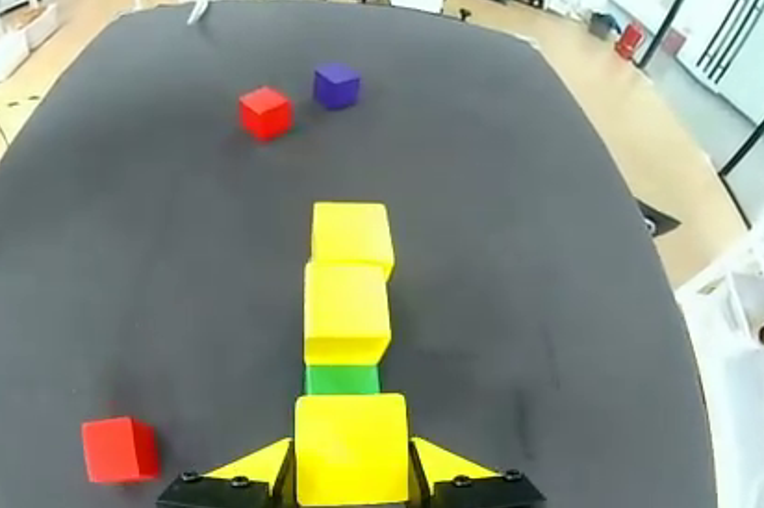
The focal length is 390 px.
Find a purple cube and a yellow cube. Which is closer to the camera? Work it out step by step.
Purple cube: pixel (336, 82), depth ~ 30.2 cm
Yellow cube: pixel (347, 436), depth ~ 10.9 cm
Compare the depths: 10.9 < 30.2
Closer to the camera: yellow cube
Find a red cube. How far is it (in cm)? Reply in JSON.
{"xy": [121, 444], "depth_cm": 15.1}
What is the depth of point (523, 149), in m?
0.334
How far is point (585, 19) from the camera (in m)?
2.912
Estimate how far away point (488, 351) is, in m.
0.232
